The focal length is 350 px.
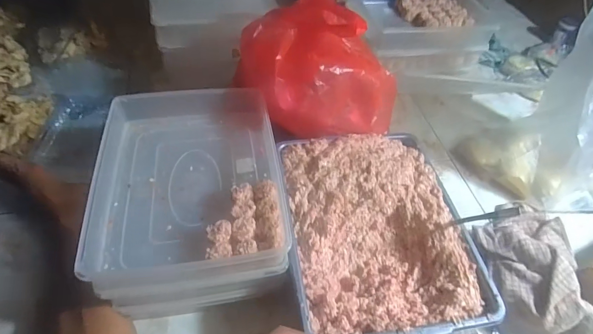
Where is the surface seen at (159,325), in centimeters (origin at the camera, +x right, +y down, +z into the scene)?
(-22.9, 26.5, 58.4)

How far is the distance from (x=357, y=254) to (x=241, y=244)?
217 mm

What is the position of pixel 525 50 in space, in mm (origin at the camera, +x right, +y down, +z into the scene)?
(805, -408, 1230)

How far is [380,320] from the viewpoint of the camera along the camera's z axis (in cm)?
50.3

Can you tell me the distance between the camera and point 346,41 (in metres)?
0.692

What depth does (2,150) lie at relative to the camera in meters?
0.739

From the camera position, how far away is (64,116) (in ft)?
2.819

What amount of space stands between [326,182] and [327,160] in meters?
0.049

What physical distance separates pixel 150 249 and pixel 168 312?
0.437ft

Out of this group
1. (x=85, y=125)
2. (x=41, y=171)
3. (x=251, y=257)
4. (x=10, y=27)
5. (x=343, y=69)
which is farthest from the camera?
(x=10, y=27)

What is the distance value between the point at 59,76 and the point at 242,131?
0.625 meters

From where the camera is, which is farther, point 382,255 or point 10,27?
point 10,27

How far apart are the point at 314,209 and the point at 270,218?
110mm

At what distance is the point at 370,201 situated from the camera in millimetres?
620

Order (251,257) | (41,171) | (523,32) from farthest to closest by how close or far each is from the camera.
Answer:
(523,32) > (41,171) > (251,257)

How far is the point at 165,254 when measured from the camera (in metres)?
0.528

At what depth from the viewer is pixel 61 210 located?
63.9cm

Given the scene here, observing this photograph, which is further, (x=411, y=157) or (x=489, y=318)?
(x=411, y=157)

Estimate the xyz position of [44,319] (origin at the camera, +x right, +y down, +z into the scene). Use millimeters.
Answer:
(-426, 257, 592)

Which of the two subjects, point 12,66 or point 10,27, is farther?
point 10,27

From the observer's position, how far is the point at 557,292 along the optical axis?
56.9 centimetres

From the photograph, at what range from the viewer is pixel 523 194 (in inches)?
31.09

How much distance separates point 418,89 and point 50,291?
3.218 feet
